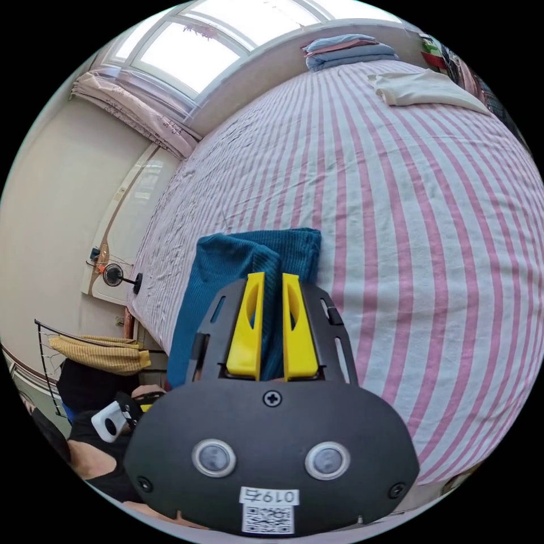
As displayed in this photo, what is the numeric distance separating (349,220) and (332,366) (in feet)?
0.62

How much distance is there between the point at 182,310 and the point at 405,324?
390mm

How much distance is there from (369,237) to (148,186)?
7.413 ft

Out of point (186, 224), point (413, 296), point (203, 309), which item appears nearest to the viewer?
point (413, 296)

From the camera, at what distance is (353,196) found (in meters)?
0.19

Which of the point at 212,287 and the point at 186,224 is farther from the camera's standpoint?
the point at 186,224

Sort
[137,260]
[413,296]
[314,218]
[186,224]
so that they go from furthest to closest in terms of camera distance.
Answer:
[137,260], [186,224], [314,218], [413,296]

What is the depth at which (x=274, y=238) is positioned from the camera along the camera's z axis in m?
0.23

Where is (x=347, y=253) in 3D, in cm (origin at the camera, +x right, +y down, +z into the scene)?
(8.9, -2.9, 18.2)

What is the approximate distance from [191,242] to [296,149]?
43.6cm

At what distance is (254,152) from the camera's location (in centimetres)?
44.2

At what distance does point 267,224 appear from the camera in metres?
0.29

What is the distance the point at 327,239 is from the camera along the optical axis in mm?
204

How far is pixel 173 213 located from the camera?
88.9 cm

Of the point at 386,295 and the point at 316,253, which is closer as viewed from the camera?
the point at 386,295

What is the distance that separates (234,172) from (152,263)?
85.3 centimetres

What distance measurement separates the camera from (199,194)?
666 millimetres

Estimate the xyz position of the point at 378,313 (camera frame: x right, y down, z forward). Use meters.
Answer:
(0.109, 0.038, 0.143)

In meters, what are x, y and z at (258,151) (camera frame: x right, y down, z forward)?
(-0.055, -0.415, 0.428)

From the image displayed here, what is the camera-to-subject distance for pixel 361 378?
0.430 feet

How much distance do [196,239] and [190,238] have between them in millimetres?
78

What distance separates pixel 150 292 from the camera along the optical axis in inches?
29.16

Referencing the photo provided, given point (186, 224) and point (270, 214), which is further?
point (186, 224)
